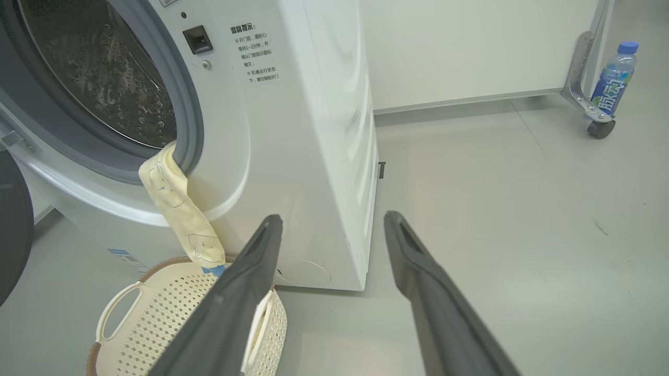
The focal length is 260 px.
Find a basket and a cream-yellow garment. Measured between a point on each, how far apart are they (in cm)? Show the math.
Basket: at (173, 286), depth: about 51.4 cm
Cream-yellow garment: at (163, 178), depth: about 36.1 cm
Offset in the image plane: about 22.9 cm
Depth offset = 51.4 - 36.1 = 15.3 cm
Straight-line distance = sqrt(offset in the image plane^2 + depth offset^2) = sqrt(22.9^2 + 15.3^2) = 27.5 cm
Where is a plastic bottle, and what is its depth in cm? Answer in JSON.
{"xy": [614, 86], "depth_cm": 62.6}
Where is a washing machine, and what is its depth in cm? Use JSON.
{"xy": [231, 77], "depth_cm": 25.1}
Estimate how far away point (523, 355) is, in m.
0.366
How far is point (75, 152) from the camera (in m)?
0.385
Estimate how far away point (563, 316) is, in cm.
39.0
